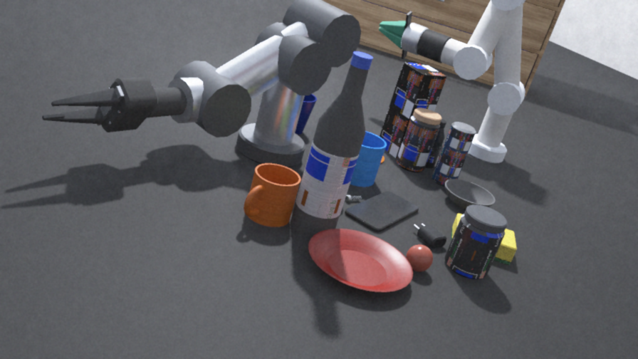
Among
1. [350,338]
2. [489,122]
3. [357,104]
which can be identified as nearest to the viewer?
[350,338]

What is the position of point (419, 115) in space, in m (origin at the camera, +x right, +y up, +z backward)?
(0.212, 0.134, -1.361)

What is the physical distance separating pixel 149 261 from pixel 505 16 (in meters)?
1.015

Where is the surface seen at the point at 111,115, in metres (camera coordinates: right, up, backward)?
(-0.331, 0.103, -1.033)

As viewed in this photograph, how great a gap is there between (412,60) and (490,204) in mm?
1186

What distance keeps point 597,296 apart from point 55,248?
0.878 meters

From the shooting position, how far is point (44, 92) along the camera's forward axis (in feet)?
4.215

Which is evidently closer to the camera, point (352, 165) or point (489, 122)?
point (352, 165)

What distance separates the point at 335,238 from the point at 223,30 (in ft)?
3.976

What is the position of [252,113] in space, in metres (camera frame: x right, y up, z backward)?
(-0.152, 0.150, -1.476)

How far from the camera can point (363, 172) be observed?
126.0 centimetres

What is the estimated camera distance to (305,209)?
1033 mm

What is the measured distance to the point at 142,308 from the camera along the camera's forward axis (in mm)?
792

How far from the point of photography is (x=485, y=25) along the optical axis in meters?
1.493

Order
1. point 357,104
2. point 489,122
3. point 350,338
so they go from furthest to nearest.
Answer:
1. point 489,122
2. point 357,104
3. point 350,338

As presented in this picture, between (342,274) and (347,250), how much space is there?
7.3 cm

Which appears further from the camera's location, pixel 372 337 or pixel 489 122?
pixel 489 122

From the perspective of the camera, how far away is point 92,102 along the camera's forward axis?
3.205 ft

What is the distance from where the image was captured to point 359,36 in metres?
1.230

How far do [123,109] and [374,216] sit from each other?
0.463 metres

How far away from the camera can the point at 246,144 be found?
124.7cm

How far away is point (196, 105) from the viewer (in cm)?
111.3
